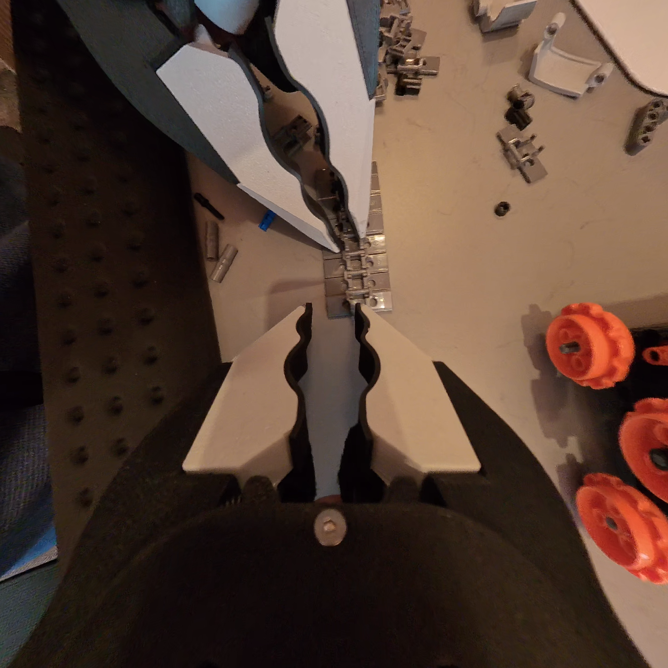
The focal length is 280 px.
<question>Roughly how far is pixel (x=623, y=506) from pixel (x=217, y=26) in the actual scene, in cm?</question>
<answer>25.2</answer>
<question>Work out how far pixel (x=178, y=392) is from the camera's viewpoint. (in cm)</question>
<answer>14.9</answer>
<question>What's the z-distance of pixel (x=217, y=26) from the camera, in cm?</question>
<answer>10.8</answer>
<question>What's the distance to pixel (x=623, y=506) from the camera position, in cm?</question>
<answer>11.7</answer>
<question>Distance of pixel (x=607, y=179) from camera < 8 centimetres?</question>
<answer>no</answer>
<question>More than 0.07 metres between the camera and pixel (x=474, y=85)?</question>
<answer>yes</answer>
